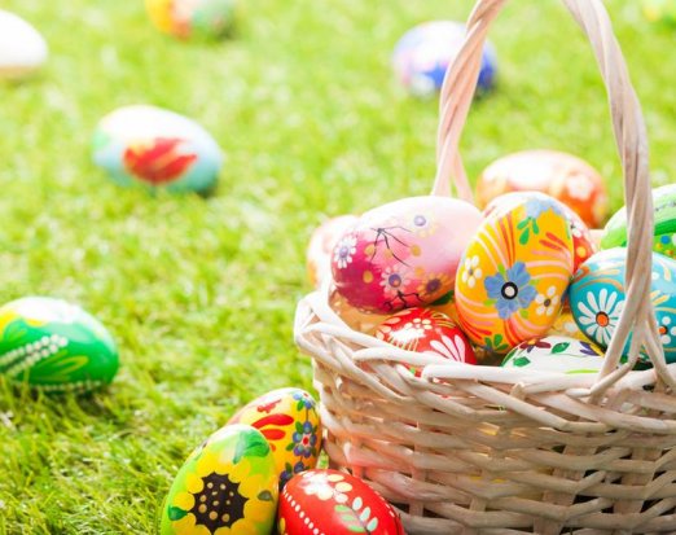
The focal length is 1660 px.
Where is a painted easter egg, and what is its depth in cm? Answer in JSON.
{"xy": [514, 275], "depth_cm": 55.6}
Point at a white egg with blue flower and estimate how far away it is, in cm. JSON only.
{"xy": [437, 57], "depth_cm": 90.2}
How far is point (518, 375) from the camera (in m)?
0.528
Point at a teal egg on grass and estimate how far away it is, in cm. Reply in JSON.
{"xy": [157, 150], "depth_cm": 79.6}
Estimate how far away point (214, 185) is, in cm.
82.1
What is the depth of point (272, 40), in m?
1.015
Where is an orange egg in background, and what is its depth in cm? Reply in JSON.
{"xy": [548, 182], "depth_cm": 73.8}
